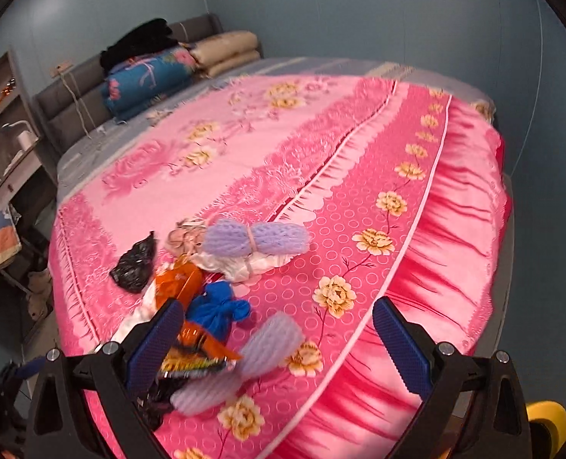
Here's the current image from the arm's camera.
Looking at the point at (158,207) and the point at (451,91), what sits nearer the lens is the point at (158,207).
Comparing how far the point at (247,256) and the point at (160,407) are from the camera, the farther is the point at (247,256).
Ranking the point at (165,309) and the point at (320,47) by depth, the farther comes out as the point at (320,47).
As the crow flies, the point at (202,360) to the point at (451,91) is 1203 mm.
